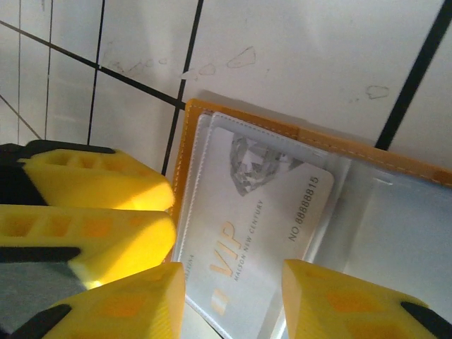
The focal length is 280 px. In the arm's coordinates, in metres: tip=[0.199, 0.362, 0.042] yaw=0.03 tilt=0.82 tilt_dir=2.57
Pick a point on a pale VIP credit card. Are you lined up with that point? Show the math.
Pale VIP credit card: at (259, 199)
Going straight down, the gripper lands at: (264, 259)
Offset right in the image ≈ -0.001 m
Offset up in the image ≈ 0.023 m
Image right, in the arm's axes = (cos(yaw), sin(yaw)) = (cos(0.03), sin(0.03)) = (1.000, 0.030)
Image up, in the arm's axes = (-sin(yaw), cos(yaw)) = (-0.030, 1.000)
Move = offset right × image right + offset up × image up = -0.001 × (1.000, 0.030) + 0.023 × (-0.030, 1.000) = (-0.002, 0.023) m
New position = tip + move = (0.199, 0.362) + (-0.002, 0.023) = (0.197, 0.385) m
Distance to move = √((-0.002)² + 0.023²) = 0.023 m
Lined up (within 0.02 m)? 0.023 ≥ 0.02, so no
